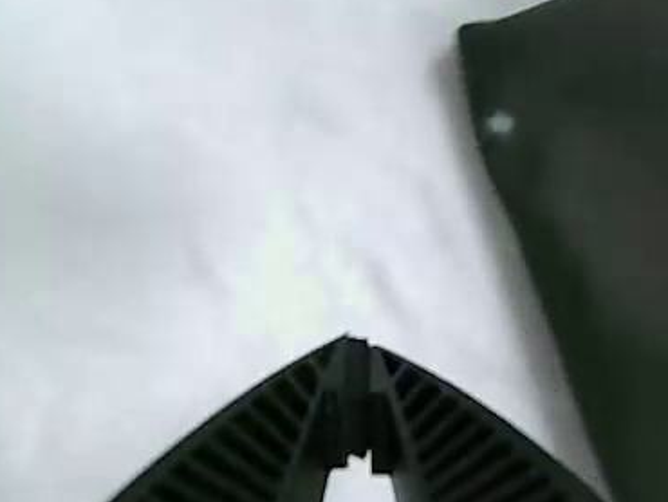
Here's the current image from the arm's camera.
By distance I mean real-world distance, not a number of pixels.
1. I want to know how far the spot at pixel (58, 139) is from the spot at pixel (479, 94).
It comes to 9.9 centimeters.
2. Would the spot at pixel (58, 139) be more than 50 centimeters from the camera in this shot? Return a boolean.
False
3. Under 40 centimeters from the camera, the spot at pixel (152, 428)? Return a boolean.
True
